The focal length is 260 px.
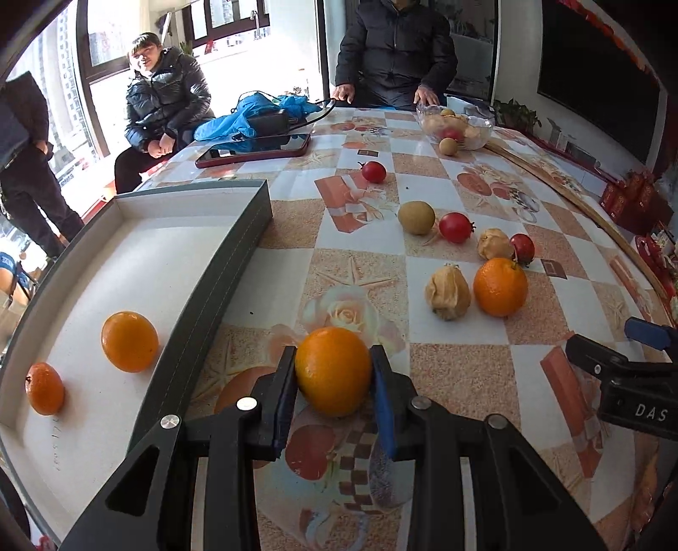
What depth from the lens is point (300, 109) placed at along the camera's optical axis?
38.4 cm

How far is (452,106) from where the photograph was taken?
1.203m

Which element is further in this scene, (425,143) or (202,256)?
(425,143)

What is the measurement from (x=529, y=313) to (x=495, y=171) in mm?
234

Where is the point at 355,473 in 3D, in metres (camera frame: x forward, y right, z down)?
(0.091, 0.010, 0.079)

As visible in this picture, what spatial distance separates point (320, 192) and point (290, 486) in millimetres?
226

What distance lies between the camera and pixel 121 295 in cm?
15.7

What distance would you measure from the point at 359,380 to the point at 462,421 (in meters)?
0.043

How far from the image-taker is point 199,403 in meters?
0.113

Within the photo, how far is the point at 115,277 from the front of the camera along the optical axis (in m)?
0.170

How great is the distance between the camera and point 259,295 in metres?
0.156

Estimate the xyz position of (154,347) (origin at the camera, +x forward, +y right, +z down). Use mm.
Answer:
(117, -99, 32)

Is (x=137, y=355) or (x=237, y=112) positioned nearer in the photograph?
(x=137, y=355)

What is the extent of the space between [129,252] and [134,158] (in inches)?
49.94

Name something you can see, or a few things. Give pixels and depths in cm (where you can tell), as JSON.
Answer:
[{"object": "box", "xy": [127, 254], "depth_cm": 18.9}, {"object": "tablet", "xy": [254, 150], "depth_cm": 30.5}, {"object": "kiwi", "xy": [416, 218], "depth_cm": 17.3}, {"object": "smaller tangerine", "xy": [44, 388]}]

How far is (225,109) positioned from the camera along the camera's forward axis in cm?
114.4

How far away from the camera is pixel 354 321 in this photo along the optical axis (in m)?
0.142

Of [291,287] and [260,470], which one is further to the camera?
[291,287]
